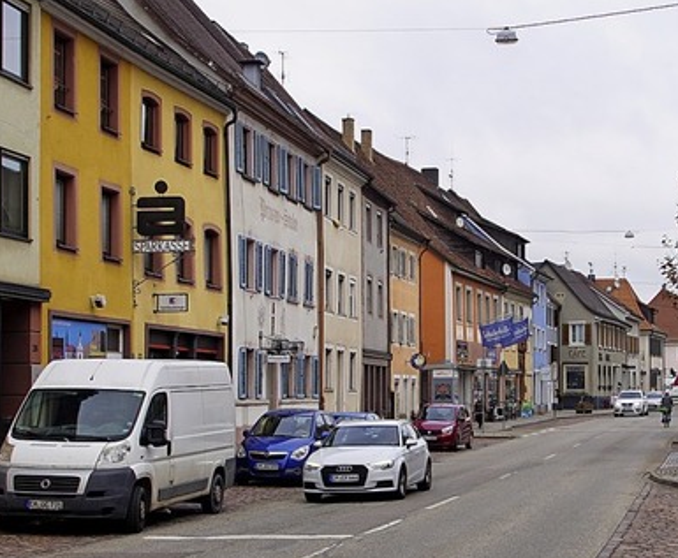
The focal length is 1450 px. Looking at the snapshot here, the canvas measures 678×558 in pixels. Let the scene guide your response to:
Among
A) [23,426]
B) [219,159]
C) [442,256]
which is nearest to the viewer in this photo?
[23,426]

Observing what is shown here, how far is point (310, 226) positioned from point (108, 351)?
18.7 metres

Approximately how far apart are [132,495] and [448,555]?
4968 millimetres

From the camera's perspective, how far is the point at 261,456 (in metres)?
30.5

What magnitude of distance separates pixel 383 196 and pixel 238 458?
2932 cm

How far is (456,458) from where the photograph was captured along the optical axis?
43.8 m

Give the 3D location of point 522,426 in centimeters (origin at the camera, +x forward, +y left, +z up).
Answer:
(7441, -936, -757)

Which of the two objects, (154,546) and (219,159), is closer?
(154,546)

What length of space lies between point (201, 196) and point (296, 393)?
1086cm

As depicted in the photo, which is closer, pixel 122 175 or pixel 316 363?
pixel 122 175

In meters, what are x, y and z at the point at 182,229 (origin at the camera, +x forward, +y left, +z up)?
(30.80, 3.33, 1.05)

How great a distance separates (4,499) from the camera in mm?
18894

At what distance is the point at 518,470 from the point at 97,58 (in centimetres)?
1407

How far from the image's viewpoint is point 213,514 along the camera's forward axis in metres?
22.7

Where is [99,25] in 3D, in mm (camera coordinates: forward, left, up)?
(29459, 4845, 5125)

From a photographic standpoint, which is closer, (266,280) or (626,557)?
(626,557)

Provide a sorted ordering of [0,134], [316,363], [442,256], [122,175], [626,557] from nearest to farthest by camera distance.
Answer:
[626,557] < [0,134] < [122,175] < [316,363] < [442,256]

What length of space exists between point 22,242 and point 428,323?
46702 mm

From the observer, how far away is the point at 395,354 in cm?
6284

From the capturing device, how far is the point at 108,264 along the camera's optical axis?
3026cm

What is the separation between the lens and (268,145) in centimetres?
4327

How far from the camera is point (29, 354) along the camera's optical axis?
26.1m

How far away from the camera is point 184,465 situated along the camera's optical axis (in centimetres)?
2133
